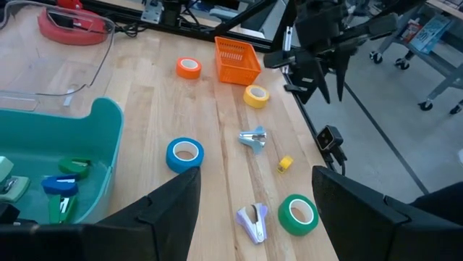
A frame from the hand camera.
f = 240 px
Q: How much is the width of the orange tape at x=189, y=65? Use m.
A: About 0.057 m.
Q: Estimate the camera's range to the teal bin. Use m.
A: About 0.317 m.
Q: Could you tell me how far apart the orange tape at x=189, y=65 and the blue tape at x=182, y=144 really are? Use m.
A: About 0.254 m.
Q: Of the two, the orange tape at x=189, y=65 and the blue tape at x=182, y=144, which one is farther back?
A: The orange tape.
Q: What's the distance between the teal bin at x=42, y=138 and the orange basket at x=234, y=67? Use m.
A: About 0.403 m.
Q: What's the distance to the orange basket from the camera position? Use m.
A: About 0.573 m.
